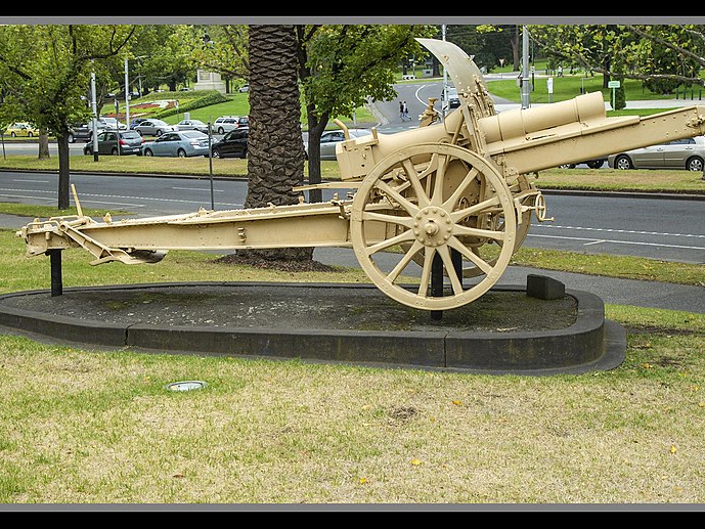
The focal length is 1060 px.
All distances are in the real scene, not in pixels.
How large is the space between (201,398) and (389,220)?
2192 millimetres

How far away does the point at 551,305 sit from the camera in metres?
9.54

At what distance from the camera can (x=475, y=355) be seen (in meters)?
7.97

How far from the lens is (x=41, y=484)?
226 inches

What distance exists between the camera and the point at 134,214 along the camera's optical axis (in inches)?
895

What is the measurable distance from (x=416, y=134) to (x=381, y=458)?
363cm

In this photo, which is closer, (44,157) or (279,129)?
(279,129)

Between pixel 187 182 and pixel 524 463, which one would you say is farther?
pixel 187 182

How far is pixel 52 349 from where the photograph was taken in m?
8.65

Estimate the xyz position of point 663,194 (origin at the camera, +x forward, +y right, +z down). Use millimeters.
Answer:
(24736, 7256, -1623)

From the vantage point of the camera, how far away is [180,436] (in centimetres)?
652

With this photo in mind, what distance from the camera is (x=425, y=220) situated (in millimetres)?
8400

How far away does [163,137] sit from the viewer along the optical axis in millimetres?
43700

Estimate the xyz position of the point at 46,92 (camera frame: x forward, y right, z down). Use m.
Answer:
(22.62, -6.54, -3.67)

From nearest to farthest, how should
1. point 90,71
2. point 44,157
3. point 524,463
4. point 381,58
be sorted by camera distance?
point 524,463, point 381,58, point 90,71, point 44,157

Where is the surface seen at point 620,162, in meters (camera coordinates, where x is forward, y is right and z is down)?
(32.68, 8.26, -3.15)

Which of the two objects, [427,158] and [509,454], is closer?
[509,454]

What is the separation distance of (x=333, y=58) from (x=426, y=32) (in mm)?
1850

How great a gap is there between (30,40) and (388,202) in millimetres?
18775

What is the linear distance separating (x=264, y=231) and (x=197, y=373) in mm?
1742

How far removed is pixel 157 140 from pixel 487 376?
37.6 meters

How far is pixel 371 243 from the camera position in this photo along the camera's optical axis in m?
8.95

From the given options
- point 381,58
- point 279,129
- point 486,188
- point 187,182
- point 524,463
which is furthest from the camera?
point 187,182
